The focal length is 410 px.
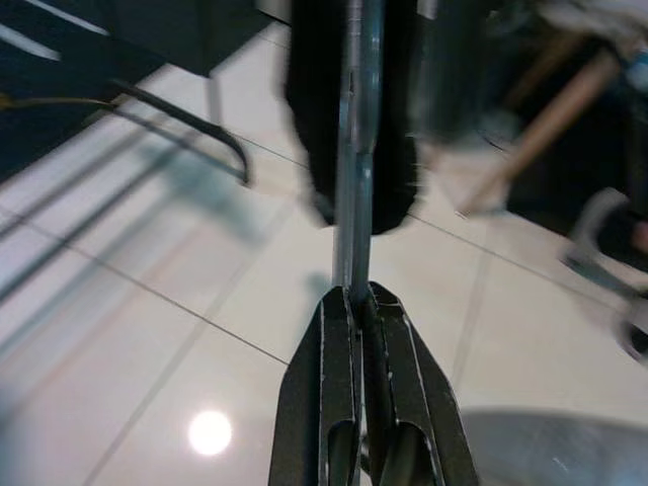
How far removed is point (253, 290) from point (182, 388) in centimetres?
26.7

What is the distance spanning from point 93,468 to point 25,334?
303 millimetres

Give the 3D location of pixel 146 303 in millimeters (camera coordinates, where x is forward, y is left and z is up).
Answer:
(910, 397, -137)

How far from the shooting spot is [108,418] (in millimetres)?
780

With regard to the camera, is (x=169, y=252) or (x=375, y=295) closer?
(x=375, y=295)

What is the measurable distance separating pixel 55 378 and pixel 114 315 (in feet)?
0.510

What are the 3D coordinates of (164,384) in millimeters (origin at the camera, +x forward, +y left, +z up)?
(830, 326, -290)

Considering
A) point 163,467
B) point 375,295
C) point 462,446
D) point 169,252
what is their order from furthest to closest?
point 169,252
point 163,467
point 375,295
point 462,446

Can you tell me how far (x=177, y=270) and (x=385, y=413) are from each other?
97.2cm

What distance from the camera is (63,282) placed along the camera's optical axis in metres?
0.890

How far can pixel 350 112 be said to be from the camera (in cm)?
10.2

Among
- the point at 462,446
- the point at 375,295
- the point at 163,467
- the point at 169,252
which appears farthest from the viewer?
the point at 169,252

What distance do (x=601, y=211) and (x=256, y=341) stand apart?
0.905m

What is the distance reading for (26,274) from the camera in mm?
877

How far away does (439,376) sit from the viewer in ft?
0.245

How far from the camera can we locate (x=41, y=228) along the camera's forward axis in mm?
937

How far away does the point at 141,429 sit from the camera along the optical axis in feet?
2.560

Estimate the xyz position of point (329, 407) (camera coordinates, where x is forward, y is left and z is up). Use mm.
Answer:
(67, -1, -27)

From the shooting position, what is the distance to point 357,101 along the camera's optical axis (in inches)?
3.94

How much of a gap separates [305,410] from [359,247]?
1.68 inches

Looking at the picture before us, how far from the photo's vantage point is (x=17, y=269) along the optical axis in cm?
87.6

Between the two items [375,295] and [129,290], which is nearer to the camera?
[375,295]
